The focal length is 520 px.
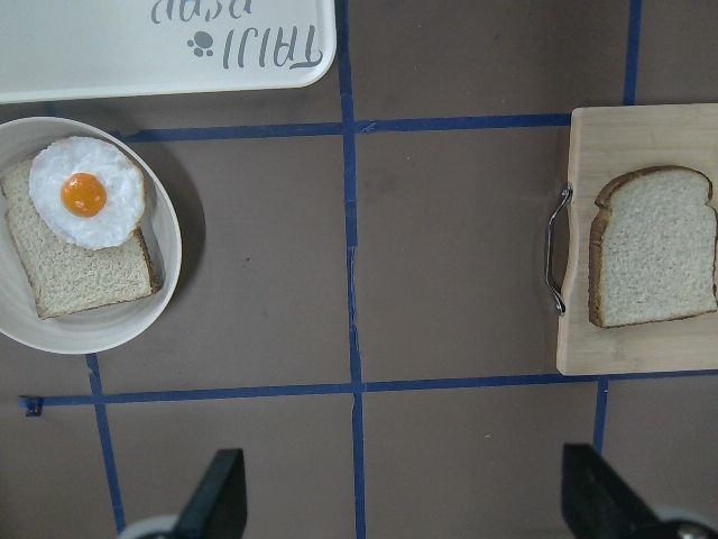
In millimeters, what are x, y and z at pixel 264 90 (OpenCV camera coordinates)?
(-79, -148, 425)

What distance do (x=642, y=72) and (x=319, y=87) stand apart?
0.880 ft

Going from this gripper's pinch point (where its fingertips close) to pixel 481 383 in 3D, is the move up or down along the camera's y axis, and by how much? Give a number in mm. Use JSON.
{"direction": "down", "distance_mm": 49}

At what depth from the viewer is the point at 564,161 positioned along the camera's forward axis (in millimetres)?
448

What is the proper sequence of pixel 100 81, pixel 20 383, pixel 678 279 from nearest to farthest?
pixel 100 81 < pixel 678 279 < pixel 20 383

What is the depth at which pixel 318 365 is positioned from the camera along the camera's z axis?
1.595ft

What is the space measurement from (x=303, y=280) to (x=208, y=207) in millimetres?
103

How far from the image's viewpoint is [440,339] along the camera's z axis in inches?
19.03

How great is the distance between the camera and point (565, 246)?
465 mm

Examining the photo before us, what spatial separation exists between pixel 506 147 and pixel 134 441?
439mm

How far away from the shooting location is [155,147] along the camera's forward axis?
435 mm

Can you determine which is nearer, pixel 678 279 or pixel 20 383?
pixel 678 279

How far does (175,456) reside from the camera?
506 mm

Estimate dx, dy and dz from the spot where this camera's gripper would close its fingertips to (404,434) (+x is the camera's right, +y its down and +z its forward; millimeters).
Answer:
(30, 100, 346)

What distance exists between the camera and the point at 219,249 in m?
0.458

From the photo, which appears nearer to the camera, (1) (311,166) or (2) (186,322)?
(1) (311,166)

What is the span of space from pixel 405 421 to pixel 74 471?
0.326 metres

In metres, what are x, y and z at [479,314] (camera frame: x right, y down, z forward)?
(0.109, 0.040, 0.479)

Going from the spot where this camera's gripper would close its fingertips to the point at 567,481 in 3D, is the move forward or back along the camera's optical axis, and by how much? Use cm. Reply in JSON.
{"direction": "back", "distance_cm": 1.8}

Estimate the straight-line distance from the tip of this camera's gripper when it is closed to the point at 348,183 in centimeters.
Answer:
31.6

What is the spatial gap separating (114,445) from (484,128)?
0.450 metres

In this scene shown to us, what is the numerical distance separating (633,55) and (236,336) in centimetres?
41.6

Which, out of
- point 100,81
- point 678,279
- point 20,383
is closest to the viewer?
point 100,81

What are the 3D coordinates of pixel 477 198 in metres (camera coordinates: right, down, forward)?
(0.101, -0.063, 0.453)

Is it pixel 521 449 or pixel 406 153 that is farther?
pixel 521 449

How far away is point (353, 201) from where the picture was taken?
45.0 cm

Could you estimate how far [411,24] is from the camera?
417 mm
